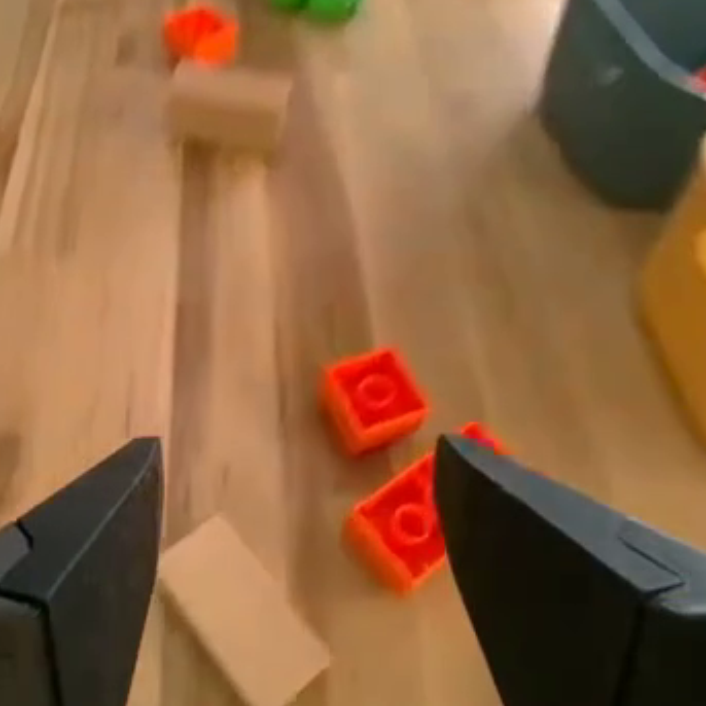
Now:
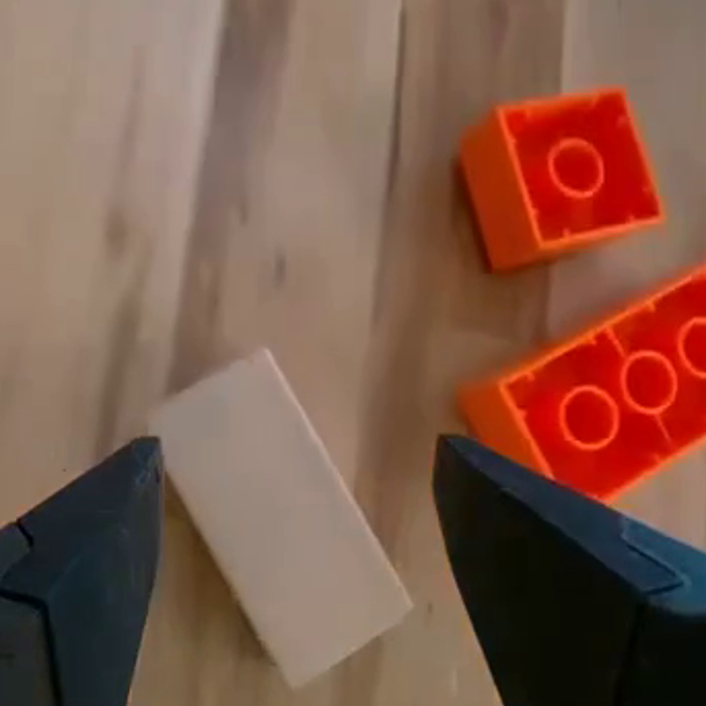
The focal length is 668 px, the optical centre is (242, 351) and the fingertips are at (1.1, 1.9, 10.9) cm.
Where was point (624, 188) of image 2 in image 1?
[403, 396]
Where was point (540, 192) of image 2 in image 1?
[358, 406]
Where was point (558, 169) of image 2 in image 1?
[366, 393]
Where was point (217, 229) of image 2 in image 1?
[183, 463]
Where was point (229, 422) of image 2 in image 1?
[204, 558]
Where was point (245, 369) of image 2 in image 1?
[207, 527]
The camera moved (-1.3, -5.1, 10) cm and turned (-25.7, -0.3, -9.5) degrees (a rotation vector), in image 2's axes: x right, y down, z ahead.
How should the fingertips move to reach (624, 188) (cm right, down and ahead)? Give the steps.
Same point in image 1: (403, 396)
Lens distortion: small
Corrected for the turn = (403, 396) rotated by (25.7, 0.3, 9.5) degrees = (433, 114)
Disparity in x = 433 - 624 = -191 px
Pixels from centre = 433 - 242 = 191 px
Depth = (focal length * move right - pixels from centre * move ahead) / disparity = (668 * (-1.3) - 191 * 10) / (-191) = (-868.4 - 1910) / (-191) = -2778.4 / (-191) = 14.5 cm
Right of the camera = (x - centre x) * depth / focal length = (624 - 242) * 14.5 / 668 = 8.3 cm
Down from the camera = (y - centre y) * depth / focal length = (188 - 351) * 14.5 / 668 = -3.5 cm
Offset = (right, down, depth) - fingertips = (8.3, -3.5, 14.5) - (1.1, 1.9, 10.9) = (7.2, -5.4, 3.6) cm
Would the fingertips close on that exact spot? no
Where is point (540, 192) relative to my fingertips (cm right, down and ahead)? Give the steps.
Same point in image 1: (358, 406)
Lens distortion: small
Corrected for the turn = (358, 406) rotated by (25.7, 0.3, 9.5) degrees = (384, 117)
Disparity in x = 384 - 540 = -156 px
Pixels from centre = 384 - 242 = 142 px
Depth = (focal length * move right - pixels from centre * move ahead) / disparity = (668 * (-1.3) - 142 * 10) / (-156) = (-868.4 - 1420) / (-156) = -2288.4 / (-156) = 14.7 cm
Right of the camera = (x - centre x) * depth / focal length = (540 - 242) * 14.7 / 668 = 6.6 cm
Down from the camera = (y - centre y) * depth / focal length = (192 - 351) * 14.7 / 668 = -3.5 cm
Offset = (right, down, depth) - fingertips = (6.6, -3.5, 14.7) - (1.1, 1.9, 10.9) = (5.5, -5.4, 3.8) cm
Would the fingertips close on that exact spot? no
